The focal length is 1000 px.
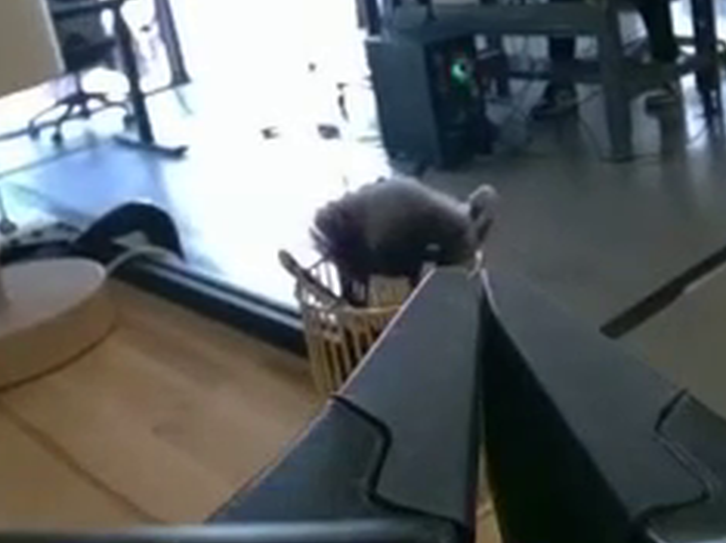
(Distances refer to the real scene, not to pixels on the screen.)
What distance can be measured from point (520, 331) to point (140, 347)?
1.918 feet

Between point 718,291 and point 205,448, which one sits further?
point 718,291

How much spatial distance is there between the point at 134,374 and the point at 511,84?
11.217ft

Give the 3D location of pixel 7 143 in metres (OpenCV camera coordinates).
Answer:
(-1.829, -0.672, 5.196)

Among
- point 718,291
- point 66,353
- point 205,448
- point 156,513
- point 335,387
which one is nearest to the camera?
point 335,387

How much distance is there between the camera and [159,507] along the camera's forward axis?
0.48 meters

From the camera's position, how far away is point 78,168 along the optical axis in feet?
15.39

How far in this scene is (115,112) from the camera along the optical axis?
5158mm

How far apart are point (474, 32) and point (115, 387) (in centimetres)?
324.7

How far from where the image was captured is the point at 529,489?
8.3cm

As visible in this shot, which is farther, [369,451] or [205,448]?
[205,448]

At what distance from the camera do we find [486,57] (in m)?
3.78

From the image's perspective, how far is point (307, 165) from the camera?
4.03 m

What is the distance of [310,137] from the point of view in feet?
14.59

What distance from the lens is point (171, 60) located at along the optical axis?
16.581 feet

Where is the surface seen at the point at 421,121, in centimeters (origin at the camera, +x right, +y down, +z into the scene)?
(22.3, -56.6, 371.7)

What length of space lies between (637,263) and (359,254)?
2.38 m

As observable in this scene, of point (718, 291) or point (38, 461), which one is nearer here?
point (38, 461)

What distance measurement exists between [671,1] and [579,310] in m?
1.69

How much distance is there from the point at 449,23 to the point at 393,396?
12.265 feet

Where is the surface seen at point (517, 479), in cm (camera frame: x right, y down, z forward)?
(1.3, 1.7, 8.8)

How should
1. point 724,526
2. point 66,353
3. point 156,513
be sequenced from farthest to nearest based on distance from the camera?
point 66,353, point 156,513, point 724,526

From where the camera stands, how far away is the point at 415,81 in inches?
144.35
